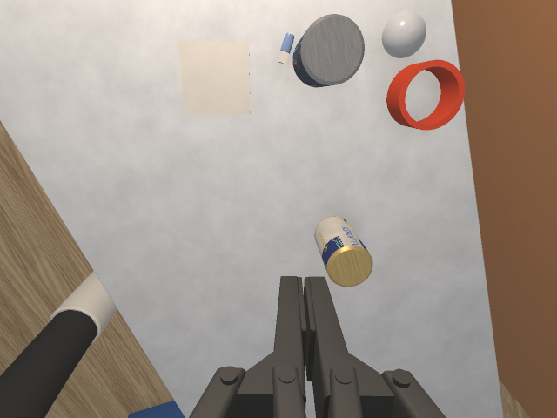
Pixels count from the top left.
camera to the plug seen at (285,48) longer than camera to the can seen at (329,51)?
yes
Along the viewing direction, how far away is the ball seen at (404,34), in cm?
~41.0 centimetres
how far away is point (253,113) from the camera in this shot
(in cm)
~48.6 centimetres
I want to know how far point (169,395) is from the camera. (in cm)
~160.9 centimetres
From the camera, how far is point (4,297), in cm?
~137.5 centimetres
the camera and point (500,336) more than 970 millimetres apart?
yes
